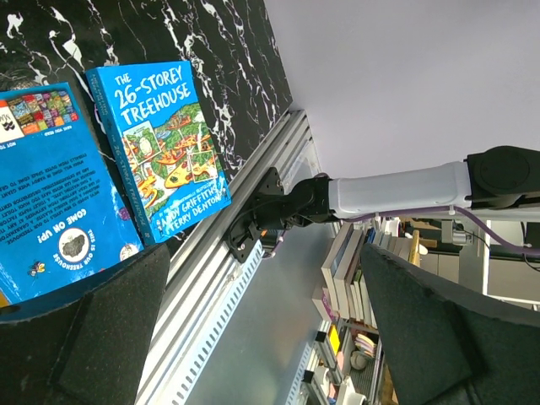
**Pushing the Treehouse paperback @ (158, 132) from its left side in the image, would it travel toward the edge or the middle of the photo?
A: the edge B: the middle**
B

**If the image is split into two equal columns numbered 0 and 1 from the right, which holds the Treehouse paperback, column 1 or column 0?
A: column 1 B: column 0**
A

